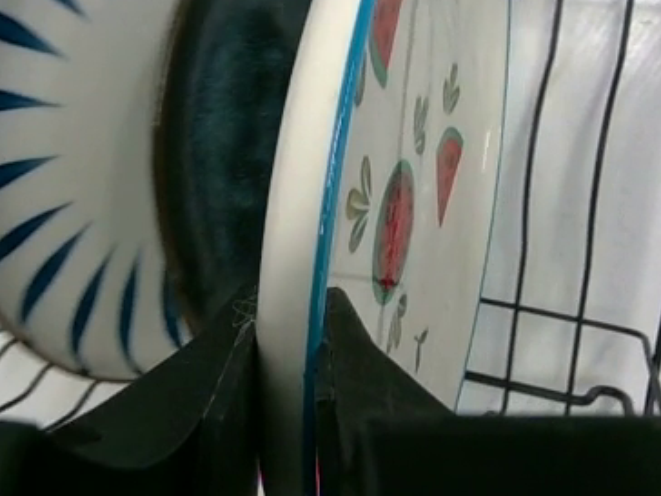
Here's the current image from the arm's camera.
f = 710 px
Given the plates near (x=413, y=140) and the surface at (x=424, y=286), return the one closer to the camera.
plates near (x=413, y=140)
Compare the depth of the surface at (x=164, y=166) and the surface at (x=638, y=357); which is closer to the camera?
surface at (x=164, y=166)
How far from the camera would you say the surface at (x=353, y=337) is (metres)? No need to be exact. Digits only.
0.11
